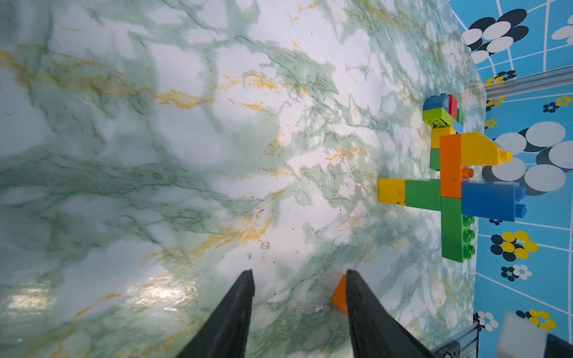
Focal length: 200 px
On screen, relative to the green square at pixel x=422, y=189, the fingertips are lower.
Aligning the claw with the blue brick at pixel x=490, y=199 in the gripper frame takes 18.7 cm to the right and 2.4 cm down.
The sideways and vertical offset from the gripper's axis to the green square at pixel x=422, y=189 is 15.2 cm to the right and 4.2 cm down.
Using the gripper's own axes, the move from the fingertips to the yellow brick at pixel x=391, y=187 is 12.8 cm to the right, 5.5 cm down and 16.7 cm forward.
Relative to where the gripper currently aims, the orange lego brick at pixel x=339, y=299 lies 5.0 cm to the right and 14.1 cm down.
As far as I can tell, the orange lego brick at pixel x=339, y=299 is 23.0 cm from the camera.
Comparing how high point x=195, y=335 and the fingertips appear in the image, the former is lower.
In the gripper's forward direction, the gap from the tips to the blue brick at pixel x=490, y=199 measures 9.6 cm.
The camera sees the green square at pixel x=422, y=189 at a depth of 24.0 cm.
